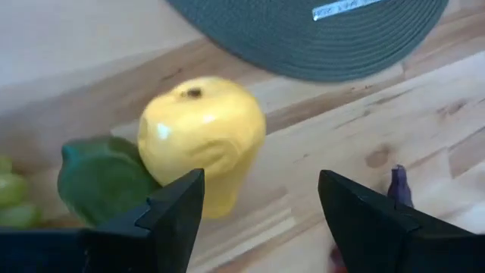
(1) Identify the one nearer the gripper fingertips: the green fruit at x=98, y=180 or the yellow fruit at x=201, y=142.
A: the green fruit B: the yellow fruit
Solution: B
